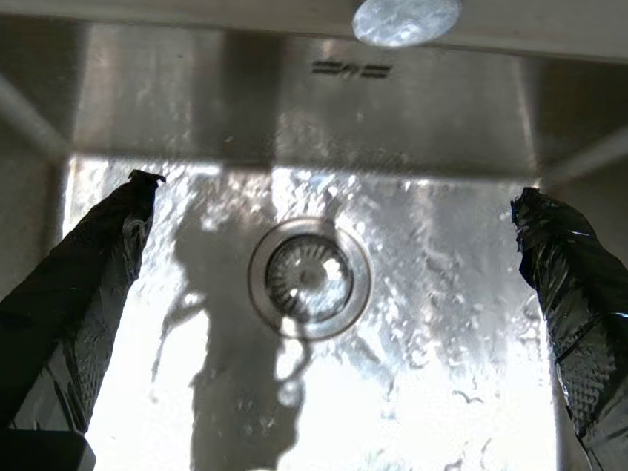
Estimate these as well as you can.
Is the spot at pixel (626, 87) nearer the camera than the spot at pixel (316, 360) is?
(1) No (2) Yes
(2) Yes
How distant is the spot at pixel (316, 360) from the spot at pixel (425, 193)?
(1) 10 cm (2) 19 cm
(2) 19 cm
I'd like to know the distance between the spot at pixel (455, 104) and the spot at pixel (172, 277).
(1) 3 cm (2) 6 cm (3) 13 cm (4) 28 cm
(4) 28 cm
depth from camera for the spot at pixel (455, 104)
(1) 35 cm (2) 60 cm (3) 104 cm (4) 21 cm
(1) 35 cm
